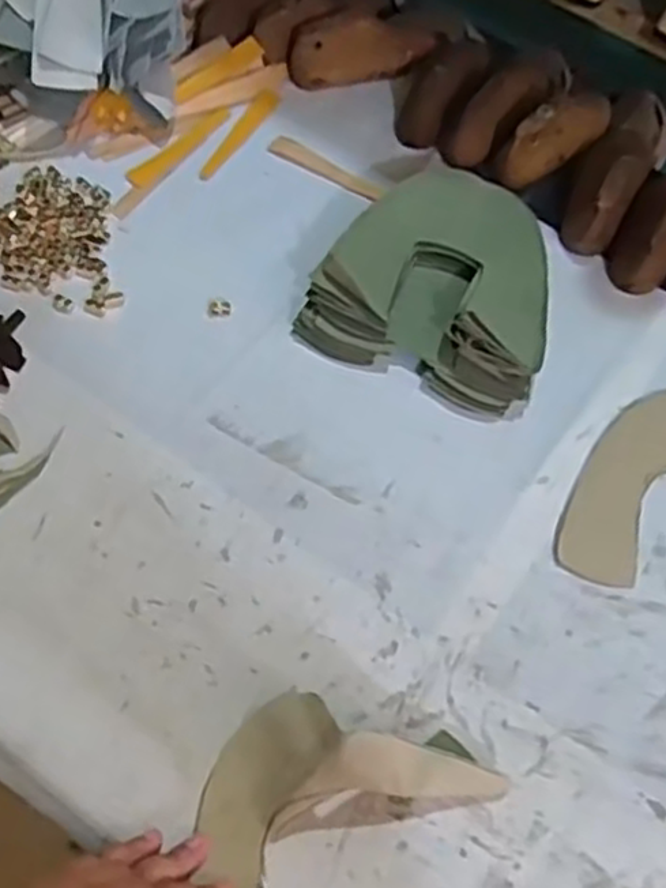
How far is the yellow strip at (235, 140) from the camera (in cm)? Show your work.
Edge pixels: (275, 92), (200, 178)
Real size ≈ 9.9 cm
Size in the image = √((275 − 200)² + (178 − 92)²) = 114 px
Focal length ≈ 890 px
Depth = focal length × real size / size in the image = 890 × 9.9 / 114 = 77.3 cm
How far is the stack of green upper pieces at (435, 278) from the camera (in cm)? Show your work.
Edge pixels: (312, 271), (543, 364)
Real size ≈ 18.5 cm
Size in the image = √((543 − 312)² + (364 − 271)²) = 249 px
Depth = focal length × real size / size in the image = 890 × 18.5 / 249 = 66.1 cm
